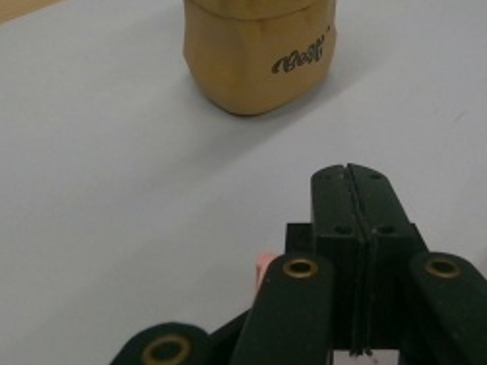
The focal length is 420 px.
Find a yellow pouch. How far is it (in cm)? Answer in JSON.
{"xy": [259, 37], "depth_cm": 19.4}
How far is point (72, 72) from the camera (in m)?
0.251
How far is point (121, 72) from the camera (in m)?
0.252
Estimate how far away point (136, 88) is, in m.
0.245
